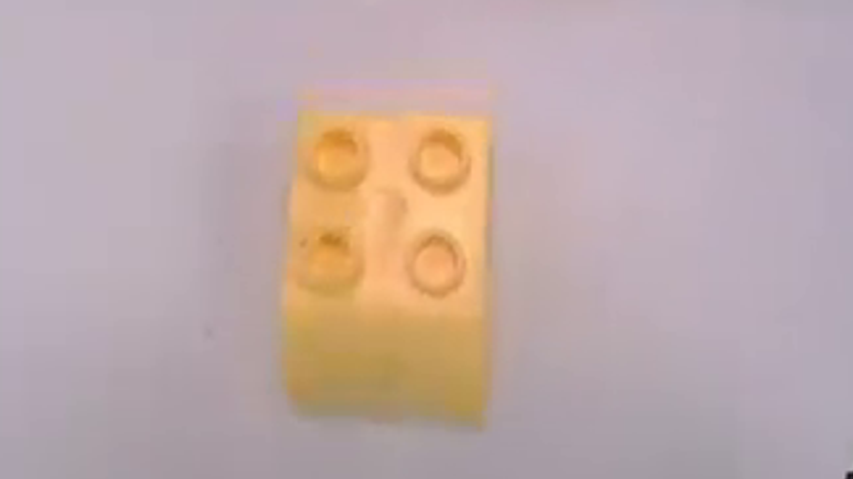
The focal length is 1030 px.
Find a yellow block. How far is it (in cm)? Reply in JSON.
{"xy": [385, 303], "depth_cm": 15.5}
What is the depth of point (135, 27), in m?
0.20
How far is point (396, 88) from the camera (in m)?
0.19
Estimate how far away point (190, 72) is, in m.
0.19
